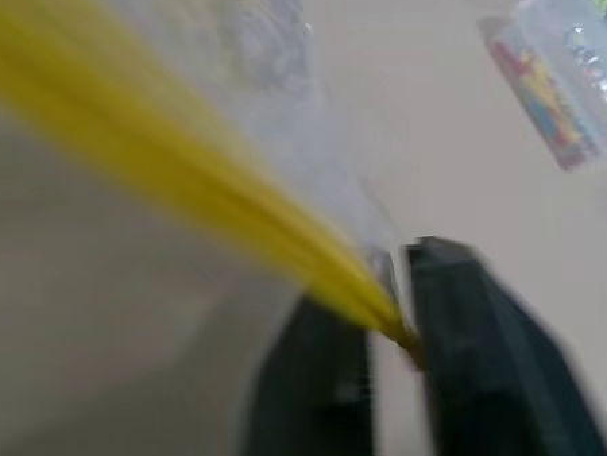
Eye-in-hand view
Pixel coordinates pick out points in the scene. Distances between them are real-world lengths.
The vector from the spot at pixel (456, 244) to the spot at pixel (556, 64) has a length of 0.213 m.
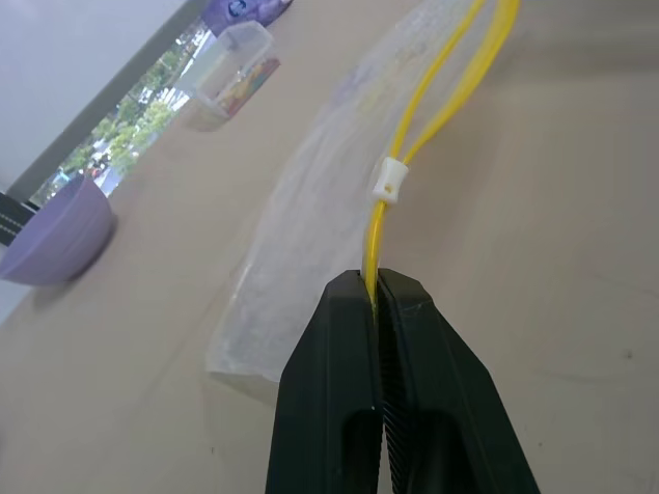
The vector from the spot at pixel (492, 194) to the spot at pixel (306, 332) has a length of 0.096 m.
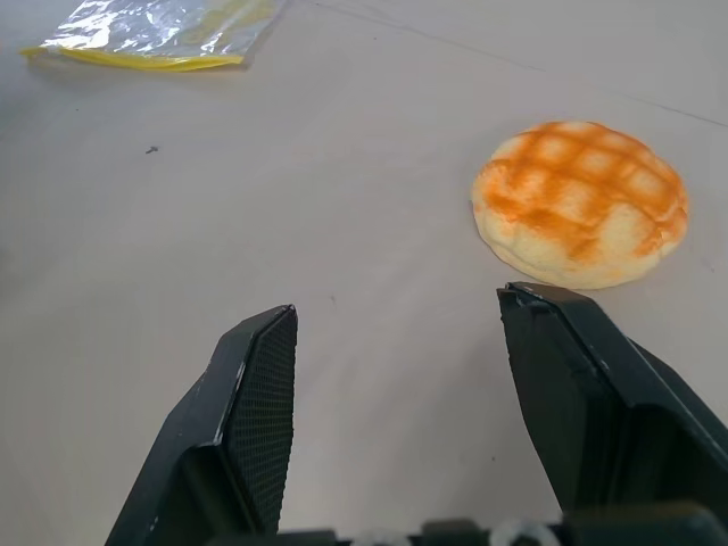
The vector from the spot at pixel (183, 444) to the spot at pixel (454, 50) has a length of 0.309 m.
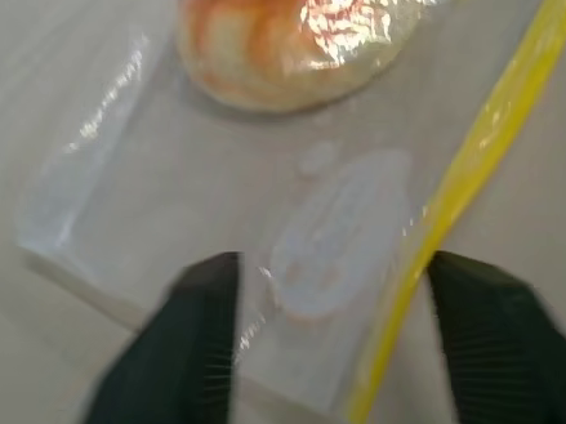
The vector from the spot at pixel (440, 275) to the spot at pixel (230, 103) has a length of 0.099 m.
